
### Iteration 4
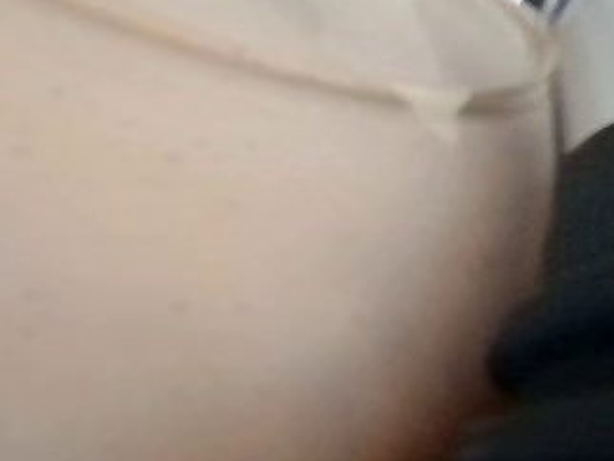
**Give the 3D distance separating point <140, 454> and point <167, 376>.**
0.3in

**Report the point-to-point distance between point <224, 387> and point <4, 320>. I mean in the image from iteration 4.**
0.9in

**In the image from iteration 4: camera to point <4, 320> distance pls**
2.5in


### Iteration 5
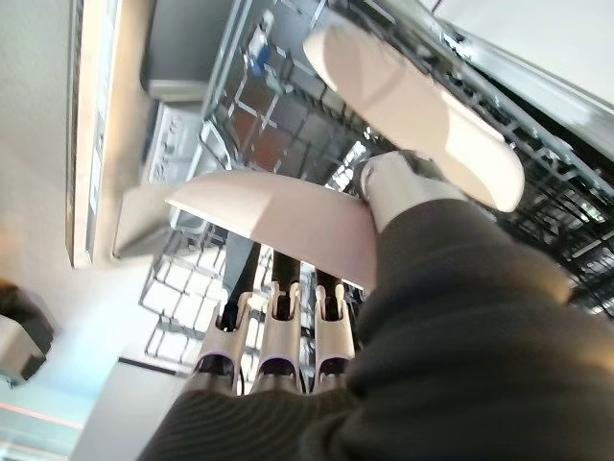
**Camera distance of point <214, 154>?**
12.9in


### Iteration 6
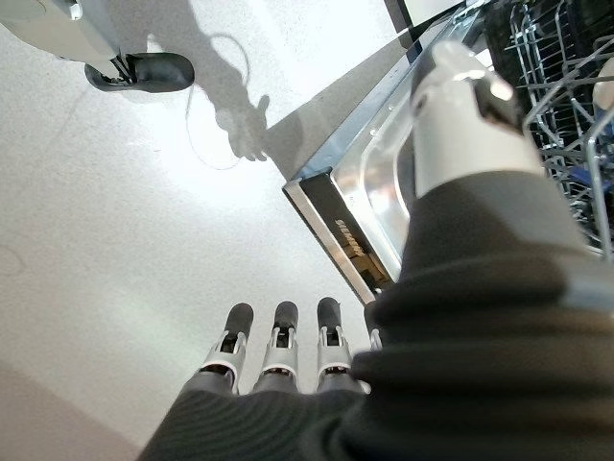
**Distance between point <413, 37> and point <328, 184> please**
20.9in

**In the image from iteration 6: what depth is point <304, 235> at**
28.7in

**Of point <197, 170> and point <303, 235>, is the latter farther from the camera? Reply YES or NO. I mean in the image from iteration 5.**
NO

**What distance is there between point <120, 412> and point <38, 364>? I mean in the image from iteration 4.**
0.4in

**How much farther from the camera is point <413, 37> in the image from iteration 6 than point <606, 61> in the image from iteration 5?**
12.9in

